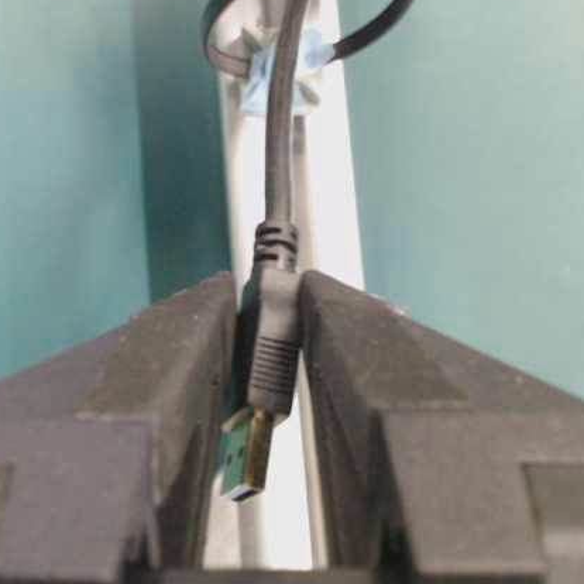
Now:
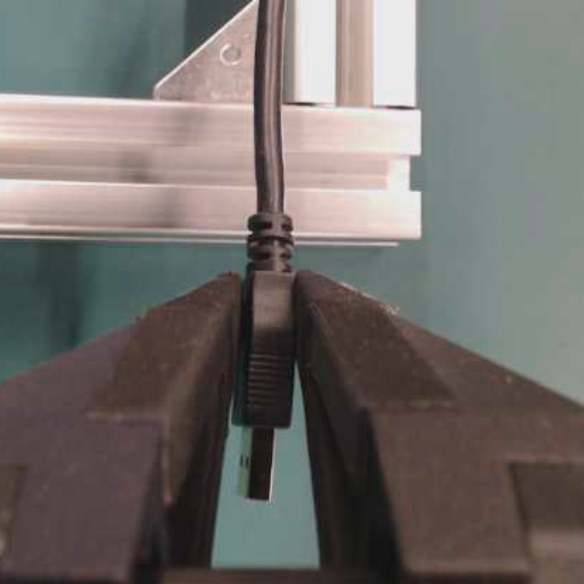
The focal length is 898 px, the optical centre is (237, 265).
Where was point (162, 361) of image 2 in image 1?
on the gripper
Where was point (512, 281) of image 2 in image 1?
out of view
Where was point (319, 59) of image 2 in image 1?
[289, 535]
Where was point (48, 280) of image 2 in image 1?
out of view
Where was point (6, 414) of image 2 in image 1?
on the gripper
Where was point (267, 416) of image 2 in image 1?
moved
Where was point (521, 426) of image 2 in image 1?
on the gripper
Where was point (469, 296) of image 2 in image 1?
out of view
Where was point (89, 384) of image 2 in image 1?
on the gripper
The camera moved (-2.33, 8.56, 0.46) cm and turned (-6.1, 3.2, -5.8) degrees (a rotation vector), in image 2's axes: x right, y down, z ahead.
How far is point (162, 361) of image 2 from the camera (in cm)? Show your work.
In image 1: it moves with the camera, so can't triangulate
Depth by eye ≈ 9.9 cm
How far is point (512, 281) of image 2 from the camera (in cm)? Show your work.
In image 1: out of view, so can't triangulate
Depth by eye ≈ 23.0 cm
